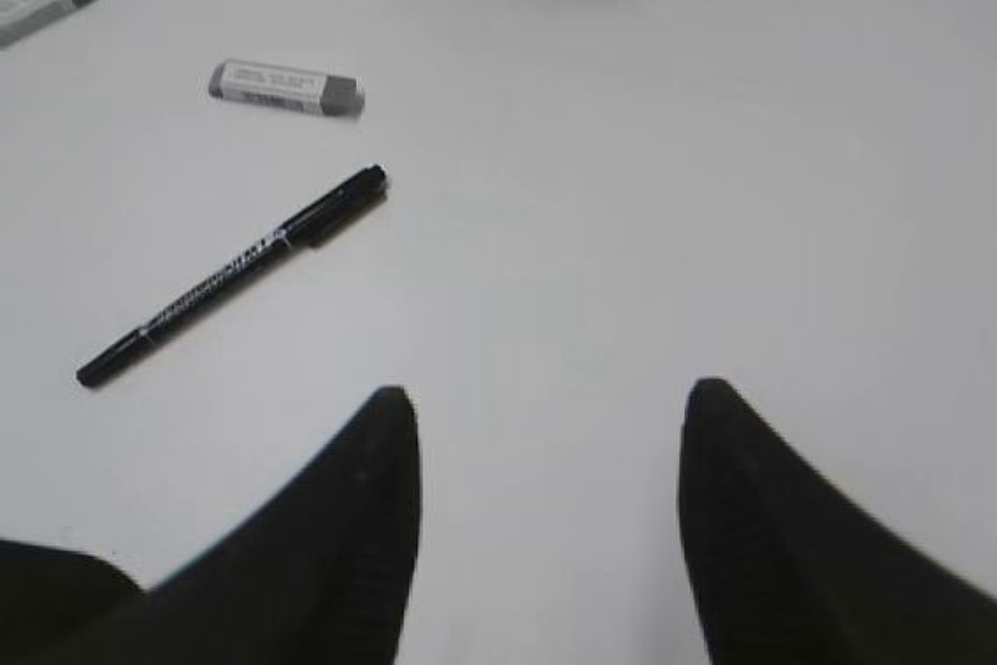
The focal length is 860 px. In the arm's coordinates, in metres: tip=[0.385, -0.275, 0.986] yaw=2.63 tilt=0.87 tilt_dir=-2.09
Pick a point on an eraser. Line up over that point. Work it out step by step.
Eraser: pixel (294, 90)
Going straight down, the gripper lands at: (540, 589)
Gap right in the image ≈ -0.106 m
Gap up in the image ≈ 0.203 m
Image right, in the arm's axes = (cos(yaw), sin(yaw)) = (cos(2.63), sin(2.63)) = (-0.872, 0.490)
Image up, in the arm's axes = (-sin(yaw), cos(yaw)) = (-0.490, -0.872)
Move = gap right × image right + gap up × image up = -0.106 × (-0.872, 0.490) + 0.203 × (-0.490, -0.872) = (-0.007, -0.229) m
New position = tip + move = (0.385, -0.275) + (-0.007, -0.229) = (0.378, -0.504) m
Distance to move = √((-0.007)² + (-0.229)²) = 0.229 m
Already lined up (within 0.02 m)? 0.229 ≥ 0.02, so no
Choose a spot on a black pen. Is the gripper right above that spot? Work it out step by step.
Black pen: pixel (306, 230)
Going straight down, the gripper lands at: (540, 589)
Gap right in the image ≈ -0.094 m
Gap up in the image ≈ 0.137 m
Image right, in the arm's axes = (cos(yaw), sin(yaw)) = (cos(2.63), sin(2.63)) = (-0.872, 0.490)
Image up, in the arm's axes = (-sin(yaw), cos(yaw)) = (-0.490, -0.872)
Move = gap right × image right + gap up × image up = -0.094 × (-0.872, 0.490) + 0.137 × (-0.490, -0.872) = (0.015, -0.166) m
New position = tip + move = (0.385, -0.275) + (0.015, -0.166) = (0.400, -0.441) m
Distance to move = √(0.015² + (-0.166)²) = 0.167 m
Lined up (within 0.02 m)? 0.167 ≥ 0.02, so no
